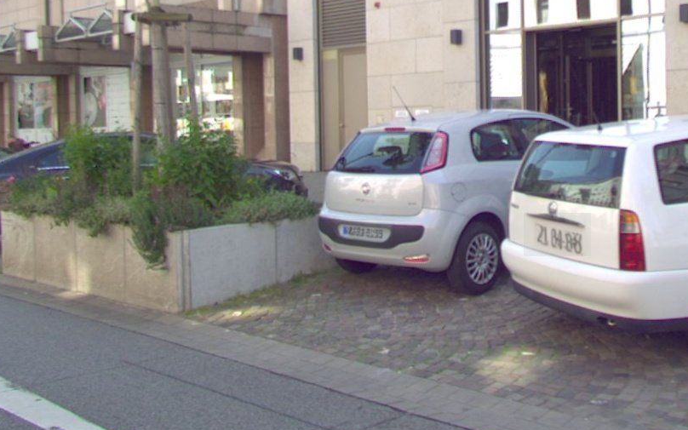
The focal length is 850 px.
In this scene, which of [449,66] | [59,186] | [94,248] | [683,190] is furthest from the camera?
[449,66]

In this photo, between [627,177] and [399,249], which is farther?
[399,249]

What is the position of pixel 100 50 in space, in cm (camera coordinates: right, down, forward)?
(-651, -437, 2378)

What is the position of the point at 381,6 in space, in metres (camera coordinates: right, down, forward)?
(0.82, -4.32, 17.92)

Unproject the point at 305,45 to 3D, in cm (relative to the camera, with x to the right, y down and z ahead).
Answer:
(-88, -386, 1989)

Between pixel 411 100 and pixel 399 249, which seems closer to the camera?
pixel 399 249

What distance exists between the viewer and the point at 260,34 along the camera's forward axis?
20746 mm

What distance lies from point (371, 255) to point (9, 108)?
95.8 feet

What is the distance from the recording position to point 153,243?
25.1 ft

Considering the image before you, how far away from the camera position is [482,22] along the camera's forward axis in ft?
52.9

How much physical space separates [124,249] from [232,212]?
1033 mm

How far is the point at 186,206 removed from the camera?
7.75 metres

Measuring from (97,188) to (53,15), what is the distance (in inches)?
830

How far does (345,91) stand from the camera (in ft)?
63.4

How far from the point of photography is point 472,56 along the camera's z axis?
16119 mm

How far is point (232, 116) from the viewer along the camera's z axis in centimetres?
2255

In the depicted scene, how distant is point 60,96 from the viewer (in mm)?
30255

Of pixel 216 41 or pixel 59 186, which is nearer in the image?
pixel 59 186

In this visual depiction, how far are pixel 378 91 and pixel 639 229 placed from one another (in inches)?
540

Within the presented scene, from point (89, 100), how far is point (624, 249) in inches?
1026

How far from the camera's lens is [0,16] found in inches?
1275

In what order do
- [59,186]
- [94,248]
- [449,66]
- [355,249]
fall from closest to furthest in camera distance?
[355,249] < [94,248] < [59,186] < [449,66]

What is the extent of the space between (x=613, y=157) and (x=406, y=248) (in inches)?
89.6
